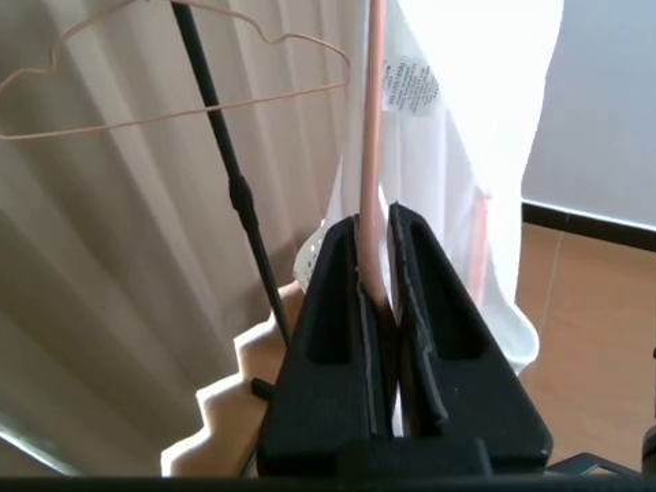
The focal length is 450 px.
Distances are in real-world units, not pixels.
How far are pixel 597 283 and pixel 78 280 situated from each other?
4.820ft

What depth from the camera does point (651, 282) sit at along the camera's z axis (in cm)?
141.5

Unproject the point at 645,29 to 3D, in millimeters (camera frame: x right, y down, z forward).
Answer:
(835, -570, 1144)

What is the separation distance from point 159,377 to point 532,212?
1.362 m

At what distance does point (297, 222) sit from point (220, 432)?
668 millimetres

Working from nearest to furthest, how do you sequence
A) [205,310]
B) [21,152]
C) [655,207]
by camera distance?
1. [21,152]
2. [205,310]
3. [655,207]

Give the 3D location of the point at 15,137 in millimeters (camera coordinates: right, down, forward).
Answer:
(-423, -147, 615)

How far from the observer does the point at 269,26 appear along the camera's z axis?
1053 millimetres

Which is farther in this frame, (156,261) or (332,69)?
(332,69)

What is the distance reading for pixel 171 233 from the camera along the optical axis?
3.149ft

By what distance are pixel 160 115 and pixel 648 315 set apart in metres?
1.457

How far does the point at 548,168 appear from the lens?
1.524 meters

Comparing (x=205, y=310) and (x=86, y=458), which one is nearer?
(x=86, y=458)

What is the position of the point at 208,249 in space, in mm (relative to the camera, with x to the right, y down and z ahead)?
(-292, 8, 1100)

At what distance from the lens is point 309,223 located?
5.093ft

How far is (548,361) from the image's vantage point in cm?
126.7

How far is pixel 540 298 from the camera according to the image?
142.2 cm

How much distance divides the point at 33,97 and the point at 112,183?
0.615ft

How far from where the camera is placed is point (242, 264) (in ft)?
4.105

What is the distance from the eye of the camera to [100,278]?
2.758 feet

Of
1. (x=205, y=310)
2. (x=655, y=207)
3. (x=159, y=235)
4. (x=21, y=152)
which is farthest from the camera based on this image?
(x=655, y=207)

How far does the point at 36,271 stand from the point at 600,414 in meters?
1.314

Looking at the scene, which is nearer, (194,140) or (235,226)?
(194,140)
